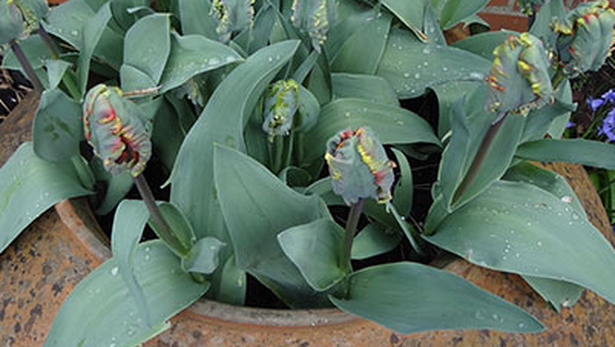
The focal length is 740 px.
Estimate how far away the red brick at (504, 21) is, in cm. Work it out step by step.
Edges: (481, 17), (528, 21)
Physical size ≈ 11.3 cm
Size in the image = sqrt((528 - 481)^2 + (21 - 17)^2) = 47 px
Depth = focal length * physical size / size in the image = 740 * 11.3 / 47 = 177.9 cm
